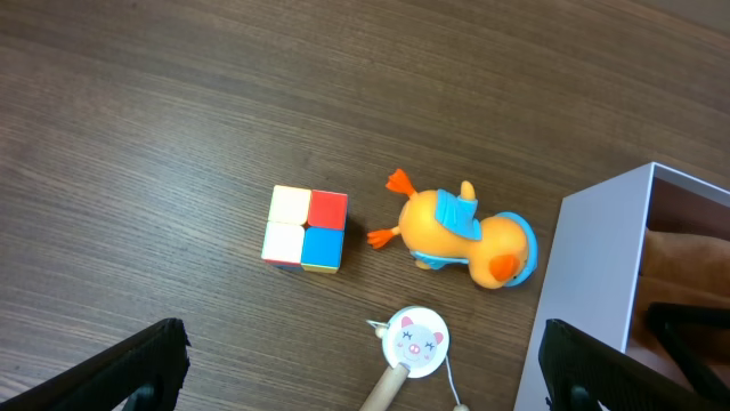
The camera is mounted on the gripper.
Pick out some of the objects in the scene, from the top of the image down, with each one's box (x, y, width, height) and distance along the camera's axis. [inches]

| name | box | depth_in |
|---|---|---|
| white box | [514, 163, 216, 248] | 9.7 |
| orange duck toy | [368, 169, 169, 120] | 9.9 |
| colorful puzzle cube | [261, 185, 87, 88] | 9.5 |
| pig rattle drum | [360, 306, 109, 105] | 10.4 |

